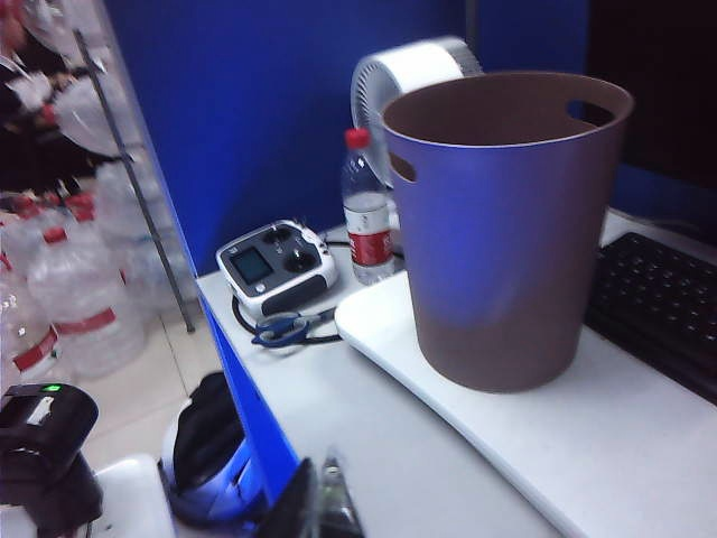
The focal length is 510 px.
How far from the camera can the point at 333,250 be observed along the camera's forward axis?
0.868 metres

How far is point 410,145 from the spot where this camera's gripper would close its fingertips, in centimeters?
31.6

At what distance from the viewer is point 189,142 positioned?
75.7cm

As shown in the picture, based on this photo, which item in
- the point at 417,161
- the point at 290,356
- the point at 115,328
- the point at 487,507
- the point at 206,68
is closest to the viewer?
the point at 417,161

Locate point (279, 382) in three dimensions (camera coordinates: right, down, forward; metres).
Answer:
(-0.102, 0.137, 0.607)

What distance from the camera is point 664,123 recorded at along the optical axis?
1.713ft

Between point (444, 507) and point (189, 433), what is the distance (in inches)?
33.68

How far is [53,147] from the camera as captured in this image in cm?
186.9

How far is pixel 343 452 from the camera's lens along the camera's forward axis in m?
0.512

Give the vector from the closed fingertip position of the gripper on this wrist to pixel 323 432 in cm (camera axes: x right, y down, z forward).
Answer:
(-3.5, 13.6, 44.1)

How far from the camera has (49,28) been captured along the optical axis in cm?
170.9

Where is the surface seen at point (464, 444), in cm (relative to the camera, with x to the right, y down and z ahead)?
(9.7, 17.3, 50.0)

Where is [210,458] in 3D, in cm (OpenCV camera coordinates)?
(-33.6, 41.5, 110.9)

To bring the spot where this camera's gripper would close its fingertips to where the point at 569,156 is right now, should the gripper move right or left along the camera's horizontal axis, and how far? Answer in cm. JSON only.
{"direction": "right", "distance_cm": 14.6}

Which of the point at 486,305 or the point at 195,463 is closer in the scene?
the point at 486,305

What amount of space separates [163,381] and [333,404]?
4.283 ft

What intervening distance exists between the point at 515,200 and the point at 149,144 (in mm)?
571

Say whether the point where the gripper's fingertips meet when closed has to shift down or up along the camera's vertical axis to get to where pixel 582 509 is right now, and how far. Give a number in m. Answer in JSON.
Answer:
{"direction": "down", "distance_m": 0.147}

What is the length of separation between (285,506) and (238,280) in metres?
0.669

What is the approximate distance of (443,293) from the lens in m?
0.446

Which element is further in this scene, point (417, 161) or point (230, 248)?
point (230, 248)

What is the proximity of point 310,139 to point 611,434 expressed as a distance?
2.049 ft

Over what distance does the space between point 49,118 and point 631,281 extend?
198.1 centimetres

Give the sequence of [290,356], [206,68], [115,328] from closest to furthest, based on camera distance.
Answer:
[290,356] < [206,68] < [115,328]

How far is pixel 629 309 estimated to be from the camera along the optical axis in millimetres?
532

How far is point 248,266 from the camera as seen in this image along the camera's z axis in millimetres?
756

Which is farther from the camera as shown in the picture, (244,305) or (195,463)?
(195,463)
